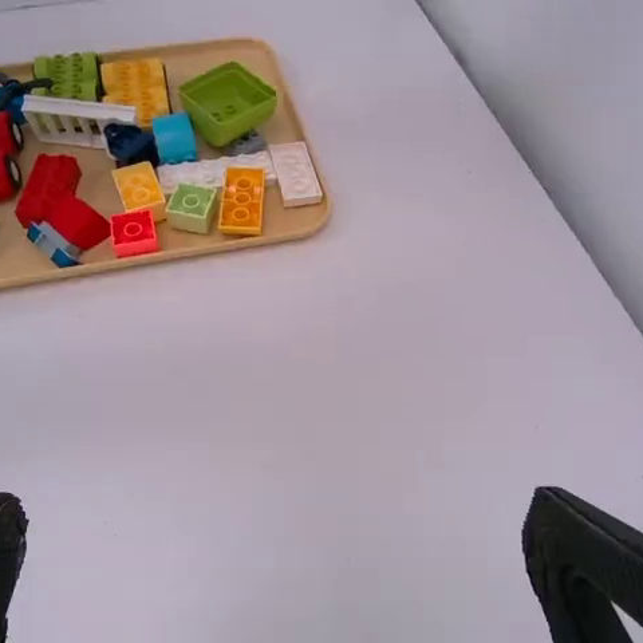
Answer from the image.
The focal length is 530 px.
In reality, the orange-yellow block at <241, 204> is 3.4 centimeters wide.
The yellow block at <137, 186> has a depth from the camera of 41.3 centimeters.
